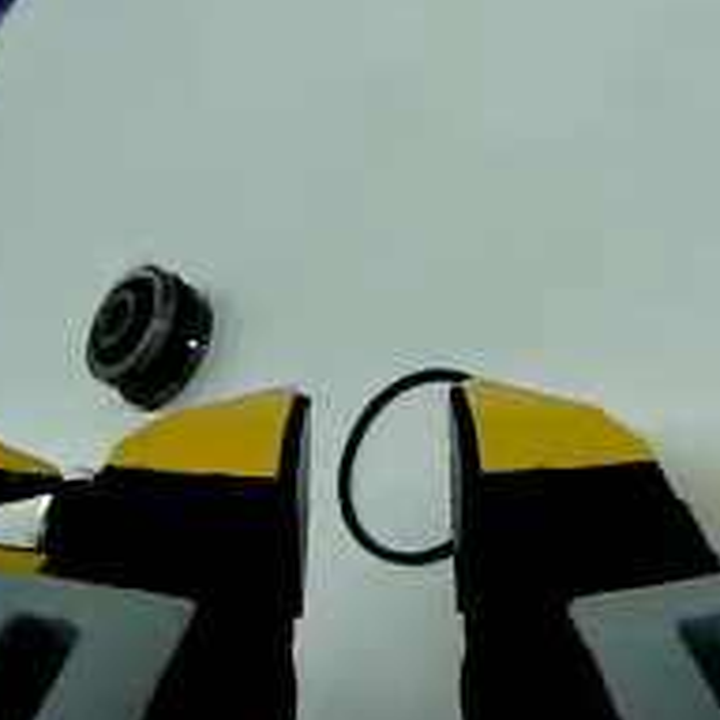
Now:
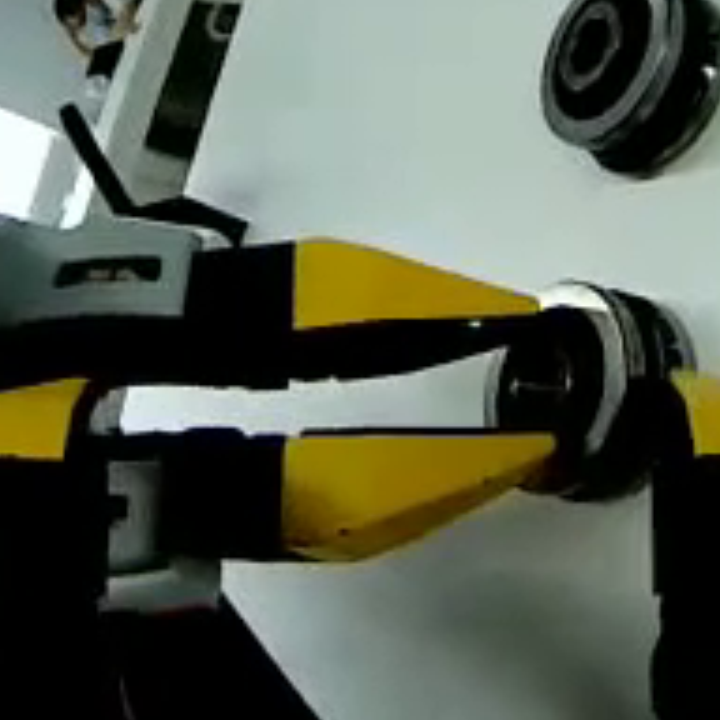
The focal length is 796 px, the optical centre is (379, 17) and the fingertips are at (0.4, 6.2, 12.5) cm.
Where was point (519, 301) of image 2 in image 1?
[47, 468]
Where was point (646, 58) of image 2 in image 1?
[147, 331]
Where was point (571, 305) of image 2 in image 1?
[82, 480]
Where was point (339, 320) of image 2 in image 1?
out of view
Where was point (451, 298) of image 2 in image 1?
[5, 460]
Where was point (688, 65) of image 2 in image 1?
[175, 339]
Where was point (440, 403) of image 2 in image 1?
out of view
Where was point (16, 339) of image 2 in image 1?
out of view
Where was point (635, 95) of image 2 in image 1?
[136, 355]
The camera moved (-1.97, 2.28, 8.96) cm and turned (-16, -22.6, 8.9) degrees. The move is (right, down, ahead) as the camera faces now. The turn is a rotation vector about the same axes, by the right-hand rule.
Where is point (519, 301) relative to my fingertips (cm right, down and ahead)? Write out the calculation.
Match in image 1: (47, 468)
Lens distortion: too large to triangulate
Estimated depth ≈ 14.0 cm
Right of the camera ≈ 2.6 cm
Down from the camera ≈ 5.3 cm
Offset = (right, down, depth) − fingertips = (2.6, 5.3, 14.0) − (0.4, 6.2, 12.5) = (2.2, -0.9, 1.5) cm
Between the fingers? maybe
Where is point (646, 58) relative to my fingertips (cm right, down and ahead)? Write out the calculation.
Match in image 1: (147, 331)
Lens distortion: too large to triangulate
Estimated depth ≈ 14.8 cm
Right of the camera ≈ 5.2 cm
Down from the camera ≈ 0.8 cm
Offset = (right, down, depth) − fingertips = (5.2, 0.8, 14.8) − (0.4, 6.2, 12.5) = (4.8, -5.4, 2.3) cm
Between the fingers? no
